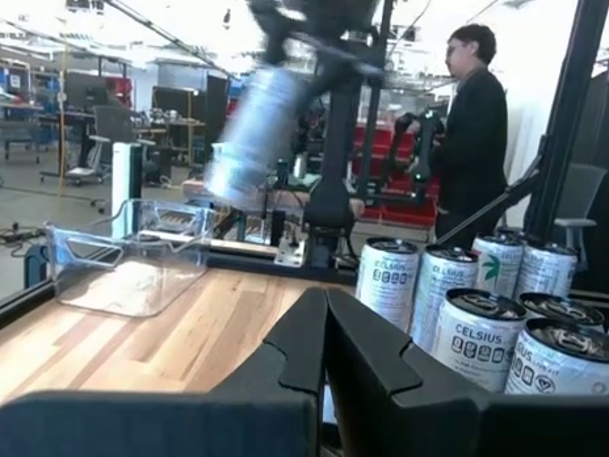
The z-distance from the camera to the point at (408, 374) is 0.06 m.
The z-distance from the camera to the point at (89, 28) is 4.60 m.
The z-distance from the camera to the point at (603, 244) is 2.41 m.
